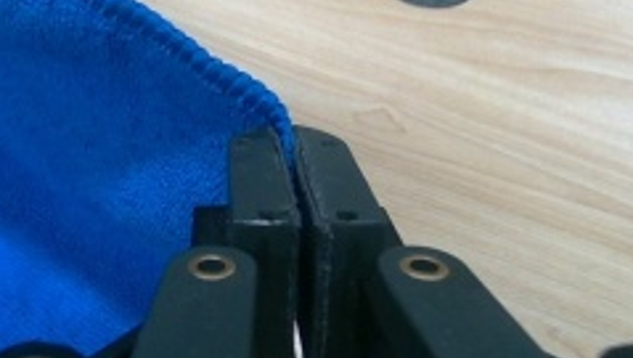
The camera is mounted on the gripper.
nearer to lens (pixel [501, 282] / pixel [252, 64]): pixel [501, 282]
estimated depth of pixel [377, 51]: 26.2 centimetres
camera distance pixel [356, 72] minus pixel [237, 112]: 13.3 centimetres
pixel [388, 110] z-depth: 24.4 centimetres
distance camera to pixel [470, 311]: 6.6 centimetres
distance pixel [388, 110] to pixel [237, 112]: 13.2 centimetres
